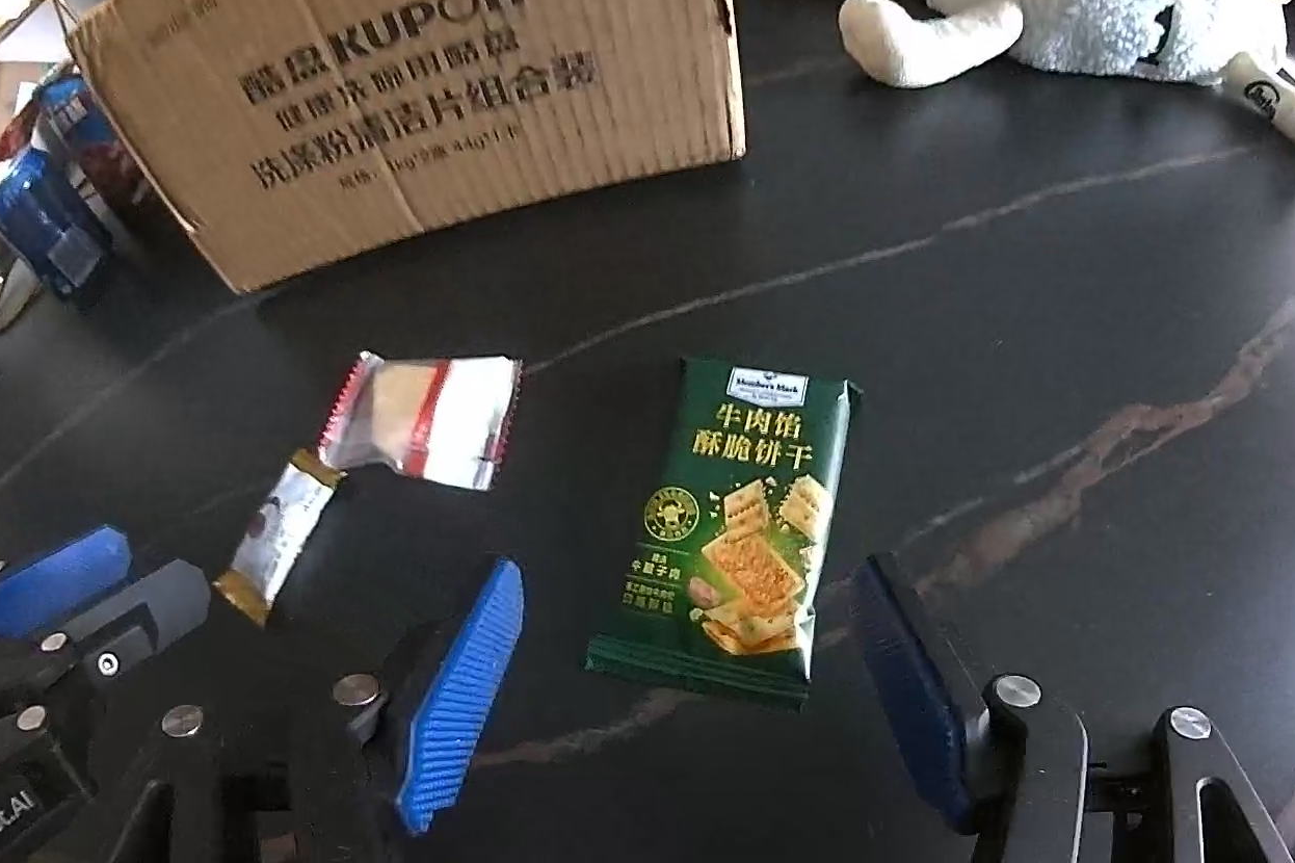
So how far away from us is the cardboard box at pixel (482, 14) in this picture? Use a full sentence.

The depth of the cardboard box at pixel (482, 14) is 6.5 inches.

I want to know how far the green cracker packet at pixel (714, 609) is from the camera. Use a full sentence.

From the viewpoint of this photo, the green cracker packet at pixel (714, 609) is 5.6 inches away.

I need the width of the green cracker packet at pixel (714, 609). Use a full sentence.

The breadth of the green cracker packet at pixel (714, 609) is about 1.8 inches.

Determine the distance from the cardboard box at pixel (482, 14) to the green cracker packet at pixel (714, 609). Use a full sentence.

Taking depth into account, the cardboard box at pixel (482, 14) and the green cracker packet at pixel (714, 609) are 7.1 inches apart.

